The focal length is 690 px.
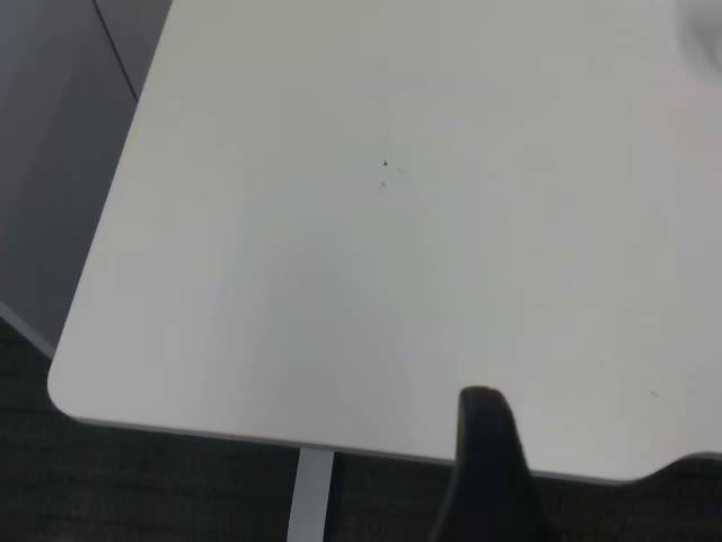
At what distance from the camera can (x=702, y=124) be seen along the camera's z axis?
1.893 feet

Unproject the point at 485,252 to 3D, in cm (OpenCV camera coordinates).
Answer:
(8.9, -2.0, 52.4)

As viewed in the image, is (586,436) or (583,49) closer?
(586,436)

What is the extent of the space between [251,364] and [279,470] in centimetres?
88.6

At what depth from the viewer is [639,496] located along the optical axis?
4.142ft

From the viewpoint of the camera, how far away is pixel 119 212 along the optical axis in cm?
54.3

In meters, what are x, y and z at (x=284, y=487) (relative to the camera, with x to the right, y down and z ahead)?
(-0.157, 0.389, 1.298)

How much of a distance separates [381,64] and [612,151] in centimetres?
20.9

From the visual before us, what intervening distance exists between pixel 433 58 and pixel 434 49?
0.011 metres

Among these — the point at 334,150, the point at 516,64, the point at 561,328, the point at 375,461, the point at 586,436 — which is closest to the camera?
the point at 586,436

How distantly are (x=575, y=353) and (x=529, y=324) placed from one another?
37 mm

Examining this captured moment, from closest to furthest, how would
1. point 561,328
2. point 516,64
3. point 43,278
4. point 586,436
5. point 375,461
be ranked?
point 586,436 < point 561,328 < point 516,64 < point 43,278 < point 375,461

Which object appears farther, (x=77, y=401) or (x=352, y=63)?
(x=352, y=63)

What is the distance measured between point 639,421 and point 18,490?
1219 mm

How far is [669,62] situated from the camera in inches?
23.95

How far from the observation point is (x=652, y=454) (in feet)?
1.490

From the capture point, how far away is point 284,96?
1.949 feet

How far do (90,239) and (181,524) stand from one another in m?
0.553

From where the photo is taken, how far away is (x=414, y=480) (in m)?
1.283

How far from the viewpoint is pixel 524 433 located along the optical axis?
46.2cm

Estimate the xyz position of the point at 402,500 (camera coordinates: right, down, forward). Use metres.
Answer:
(0.061, 0.405, 1.268)

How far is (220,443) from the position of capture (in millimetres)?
1340

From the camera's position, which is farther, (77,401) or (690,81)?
(690,81)
